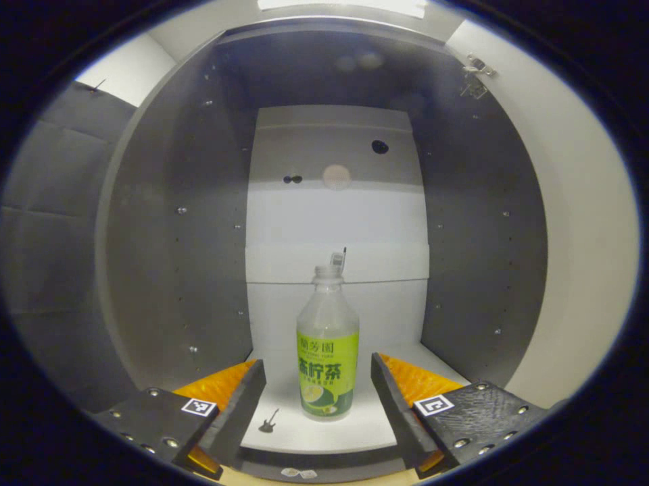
What is the true 3D distance from the spot at pixel (375,149) to the spot at pixel (293,206)? I need it in centimeters. Answer in JSON. -> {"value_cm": 24.3}
What is the true 3D distance from the spot at pixel (444,318) to the spot at pixel (418,313)? I need it in centimeters. Answer in JSON. -> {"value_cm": 9.0}
What is the true 3D distance from the spot at pixel (427,289) to the spot at pixel (305,263)? I need it in centimeters. Answer in JSON. -> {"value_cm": 27.5}
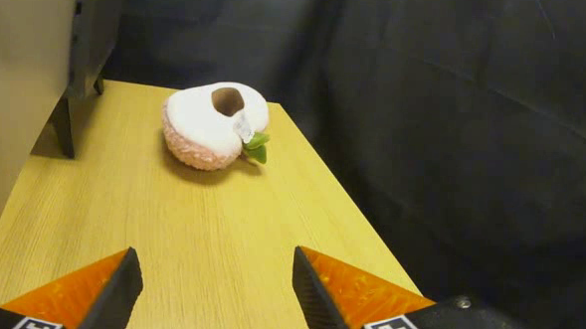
What is the true 3D distance from the pink-and-white plush toy at pixel (217,123) to the spot at pixel (232,147)? I need it in centimeters. Answer in JSON. -> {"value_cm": 4.2}
What is the true 3D distance from the spot at pixel (328,139) to the spot at pixel (453,182)? I need it in centimeters. Answer in JSON. -> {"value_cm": 40.9}
What is the true 3D distance from the spot at pixel (410,166) to the spot at pixel (478,110)? I need it in centimeters. Answer in JSON. -> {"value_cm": 22.6}
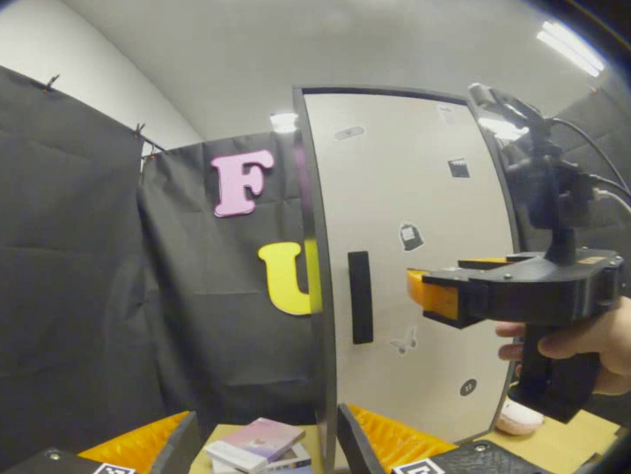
What is the true 3D distance from the spot at pixel (180,168) to the spot at pixel (148,452)? I need it in centimeters. Answer in JSON. -> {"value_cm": 158.4}
What is the true 3D distance from the spot at pixel (194,283) to the spot at pixel (377,259)? I need it in centimeters. Answer in JSON. -> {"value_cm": 94.6}
What is the true 3D distance from the spot at pixel (103,334) to the spot at pixel (157,443)? I need it in centimeters. Answer in JSON. -> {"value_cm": 104.0}
